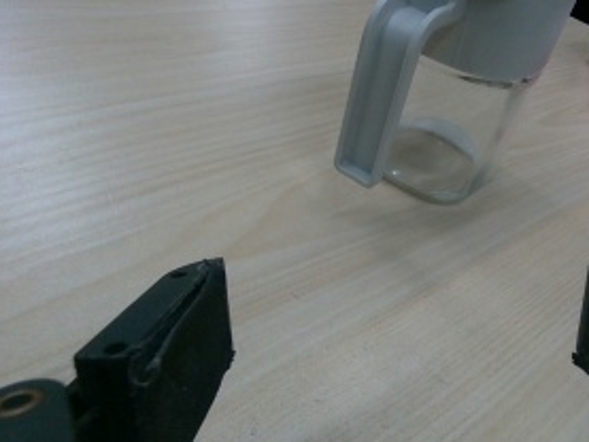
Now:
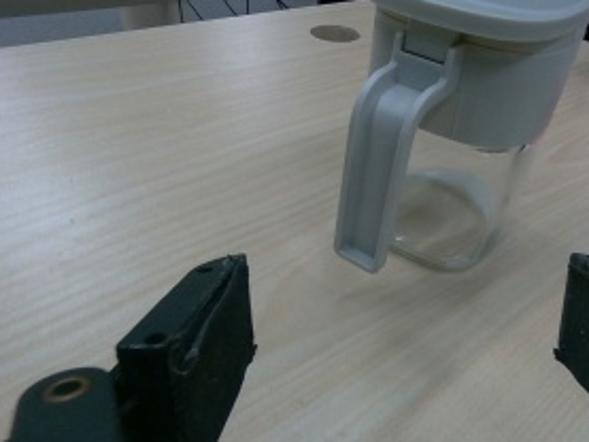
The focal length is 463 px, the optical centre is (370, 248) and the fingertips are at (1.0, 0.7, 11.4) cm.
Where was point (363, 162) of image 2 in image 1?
[371, 77]
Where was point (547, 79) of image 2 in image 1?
[549, 19]
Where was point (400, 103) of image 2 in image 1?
[409, 21]
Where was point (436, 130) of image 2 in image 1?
[439, 58]
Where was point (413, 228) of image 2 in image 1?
[407, 164]
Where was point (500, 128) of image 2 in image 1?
[501, 60]
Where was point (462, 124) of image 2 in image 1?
[464, 53]
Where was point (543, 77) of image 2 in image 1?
[545, 15]
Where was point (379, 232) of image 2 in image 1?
[378, 150]
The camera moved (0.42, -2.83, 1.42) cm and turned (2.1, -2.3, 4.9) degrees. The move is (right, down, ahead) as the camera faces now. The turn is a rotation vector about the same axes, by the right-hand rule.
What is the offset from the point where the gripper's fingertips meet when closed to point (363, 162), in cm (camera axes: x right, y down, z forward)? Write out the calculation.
Same point in image 1: (371, 77)
Lens distortion: small
Corrected for the turn = (371, 77) rotated by (-2.1, 2.3, -4.9) degrees = (376, 96)
Parallax in y = 96 - 162 = -66 px
Pixels from centre = 96 - 248 = -152 px
Depth = (focal length * move down - pixels from centre * move ahead) / parallax = (463 * (-2.83) - (-152) * 1.42) / (-66) = (-1310.29 - (-215.84)) / (-66) = -1094.45 / (-66) = 16.6 cm
Right of the camera = (x - centre x) * depth / focal length = (363 - 370) * 16.6 / 463 = -0.3 cm
Down from the camera = (y - centre y) * depth / focal length = (162 - 248) * 16.6 / 463 = -3.1 cm
From the fingertips = (right, down, depth) - fingertips = (-0.3, -3.1, 16.6) - (1.0, 0.7, 11.4) = (-1.3, -3.8, 5.2) cm
Between the fingers? no
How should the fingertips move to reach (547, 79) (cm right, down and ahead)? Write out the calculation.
Same point in image 1: (549, 19)
Lens distortion: small
Corrected for the turn = (549, 19) rotated by (-2.1, 2.3, -4.9) degrees = (548, 21)
Parallax in y = 21 - 79 = -58 px
Pixels from centre = 21 - 248 = -227 px
Depth = (focal length * move down - pixels from centre * move ahead) / parallax = (463 * (-2.83) - (-227) * 1.42) / (-58) = (-1310.29 - (-322.34)) / (-58) = -987.95 / (-58) = 17.0 cm
Right of the camera = (x - centre x) * depth / focal length = (547 - 370) * 17.0 / 463 = 6.5 cm
Down from the camera = (y - centre y) * depth / focal length = (79 - 248) * 17.0 / 463 = -6.2 cm
From the fingertips = (right, down, depth) - fingertips = (6.5, -6.2, 17.0) - (1.0, 0.7, 11.4) = (5.5, -6.9, 5.6) cm
Between the fingers? no
